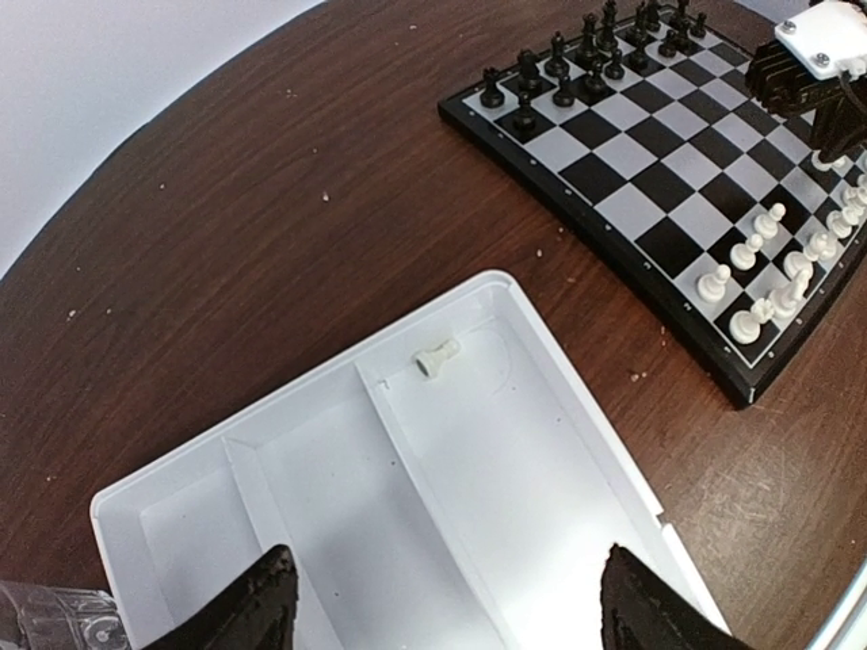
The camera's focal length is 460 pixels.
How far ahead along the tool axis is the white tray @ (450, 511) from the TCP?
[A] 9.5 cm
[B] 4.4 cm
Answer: [A]
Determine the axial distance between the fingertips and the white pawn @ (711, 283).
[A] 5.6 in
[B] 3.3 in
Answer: [A]
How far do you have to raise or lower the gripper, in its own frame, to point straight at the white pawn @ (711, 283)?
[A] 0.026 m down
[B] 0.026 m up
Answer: [B]
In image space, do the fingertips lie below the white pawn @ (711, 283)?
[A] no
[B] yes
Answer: [B]
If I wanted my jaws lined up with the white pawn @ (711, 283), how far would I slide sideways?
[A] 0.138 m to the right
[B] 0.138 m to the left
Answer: [A]
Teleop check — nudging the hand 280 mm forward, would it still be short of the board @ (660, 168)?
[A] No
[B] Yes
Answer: [A]
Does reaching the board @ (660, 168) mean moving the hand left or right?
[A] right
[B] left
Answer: [A]
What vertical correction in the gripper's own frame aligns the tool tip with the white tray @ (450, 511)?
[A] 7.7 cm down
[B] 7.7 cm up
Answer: [A]
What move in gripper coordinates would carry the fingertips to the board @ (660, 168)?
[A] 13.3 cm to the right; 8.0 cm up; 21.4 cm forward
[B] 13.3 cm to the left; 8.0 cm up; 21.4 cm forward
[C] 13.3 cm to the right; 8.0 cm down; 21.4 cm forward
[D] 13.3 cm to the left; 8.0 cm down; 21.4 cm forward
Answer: [A]
